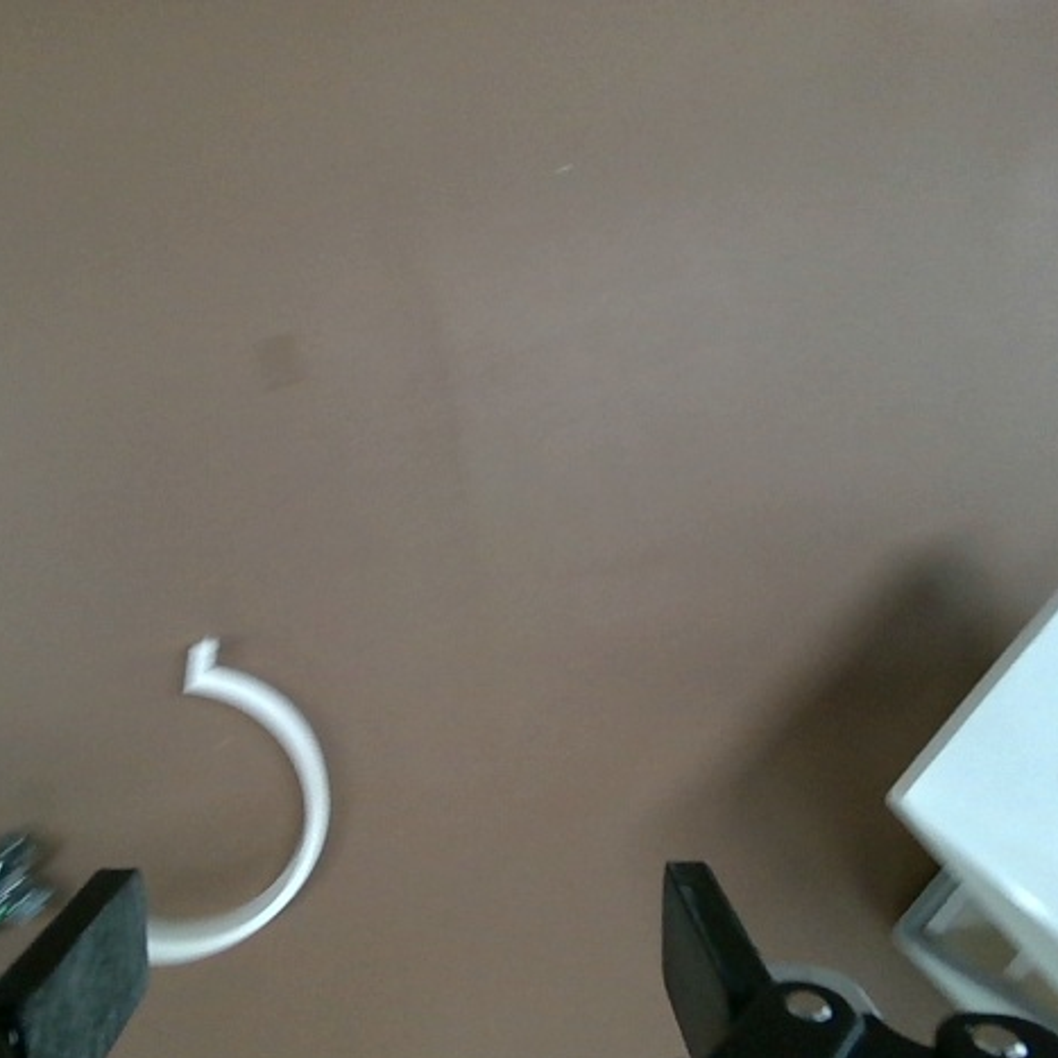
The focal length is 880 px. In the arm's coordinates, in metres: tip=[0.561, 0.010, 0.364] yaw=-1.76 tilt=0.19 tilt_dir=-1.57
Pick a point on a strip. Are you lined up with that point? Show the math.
Strip: pixel (316, 807)
Where the gripper would land: (332, 629)
Error right in the picture ≈ -0.014 m
Error up in the picture ≈ -0.104 m
Picture right, in the arm's axes = (cos(yaw), sin(yaw)) = (cos(-1.76), sin(-1.76)) = (-0.188, -0.982)
Picture up, in the arm's axes = (-sin(yaw), cos(yaw)) = (0.982, -0.188)
Move = error right · picture right + error up · picture up = -0.014 · (-0.188, -0.982) + (-0.104) · (0.982, -0.188) = (-0.099, 0.033) m
Goal = tip + move = (0.561, 0.010) + (-0.099, 0.033) = (0.462, 0.043) m
Distance to move = √((-0.099)² + 0.033²) = 0.104 m
Lined up (within 0.02 m)? 0.104 ≥ 0.02, so no
